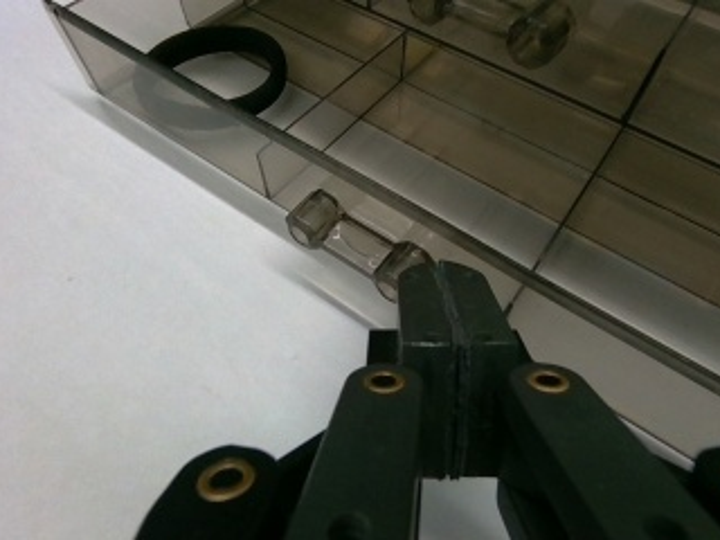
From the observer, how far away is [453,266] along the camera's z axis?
0.095 metres

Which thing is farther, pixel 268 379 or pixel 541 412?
pixel 268 379

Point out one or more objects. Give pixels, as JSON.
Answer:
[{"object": "black ring", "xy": [221, 61]}]

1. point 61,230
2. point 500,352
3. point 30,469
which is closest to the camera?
point 500,352

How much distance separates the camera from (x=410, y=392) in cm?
6.5

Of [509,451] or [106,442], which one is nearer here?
[509,451]

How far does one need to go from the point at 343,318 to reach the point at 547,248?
60 millimetres

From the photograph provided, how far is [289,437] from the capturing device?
10.8 cm

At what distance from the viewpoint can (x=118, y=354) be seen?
0.392ft

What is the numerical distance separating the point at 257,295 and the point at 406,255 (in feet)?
0.155

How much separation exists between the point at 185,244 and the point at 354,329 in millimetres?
53

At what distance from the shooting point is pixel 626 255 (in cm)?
13.0

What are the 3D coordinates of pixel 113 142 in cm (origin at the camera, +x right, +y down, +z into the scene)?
(-7.6, -3.9, 15.7)

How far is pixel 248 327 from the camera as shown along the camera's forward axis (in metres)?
0.123

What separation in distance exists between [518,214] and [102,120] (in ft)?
0.441

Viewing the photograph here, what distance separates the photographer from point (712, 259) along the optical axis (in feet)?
0.419

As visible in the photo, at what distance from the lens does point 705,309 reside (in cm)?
12.2

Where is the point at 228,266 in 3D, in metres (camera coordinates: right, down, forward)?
(-0.034, -0.001, 0.132)
